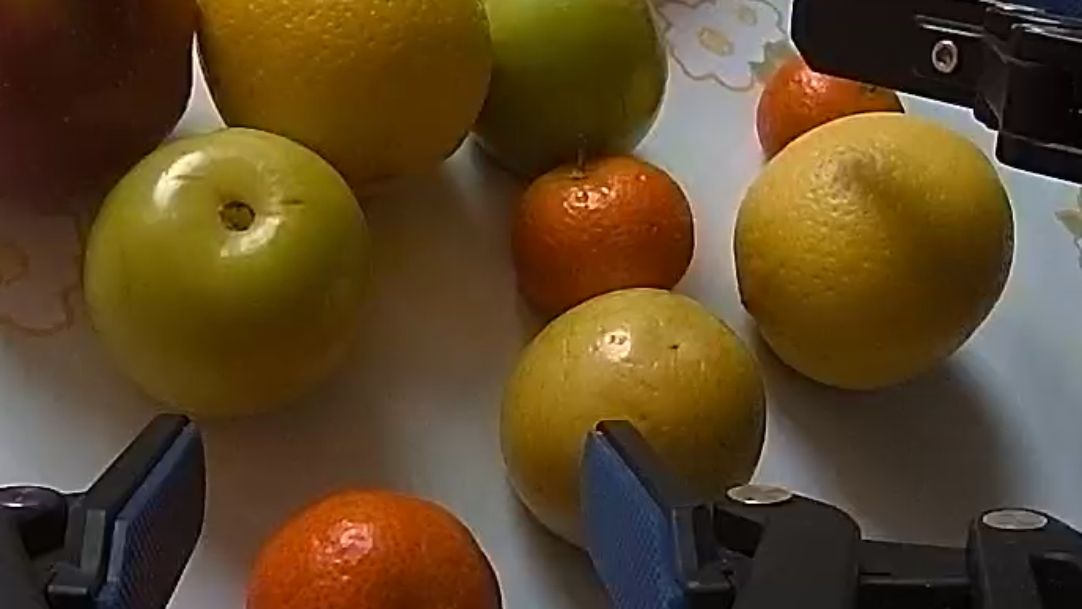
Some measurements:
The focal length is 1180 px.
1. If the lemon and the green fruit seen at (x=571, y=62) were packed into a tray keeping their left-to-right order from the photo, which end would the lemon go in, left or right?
right
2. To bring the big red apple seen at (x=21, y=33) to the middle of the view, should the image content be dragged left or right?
right
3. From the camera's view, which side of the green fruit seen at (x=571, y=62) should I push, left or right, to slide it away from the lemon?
right
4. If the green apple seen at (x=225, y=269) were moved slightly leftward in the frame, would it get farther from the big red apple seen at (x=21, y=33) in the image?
no
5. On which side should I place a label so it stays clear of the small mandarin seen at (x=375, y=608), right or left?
right
